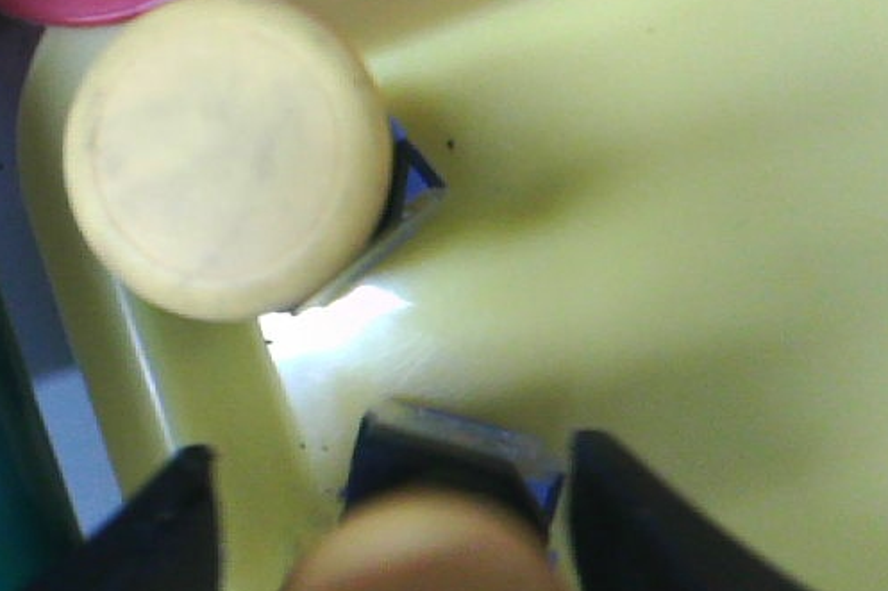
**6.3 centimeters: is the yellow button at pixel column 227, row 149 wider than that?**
no

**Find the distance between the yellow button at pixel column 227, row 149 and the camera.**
10.0 centimeters

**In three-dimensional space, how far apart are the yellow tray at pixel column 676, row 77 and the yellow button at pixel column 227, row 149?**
10.5 centimeters

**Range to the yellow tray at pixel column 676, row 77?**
17.0 centimeters

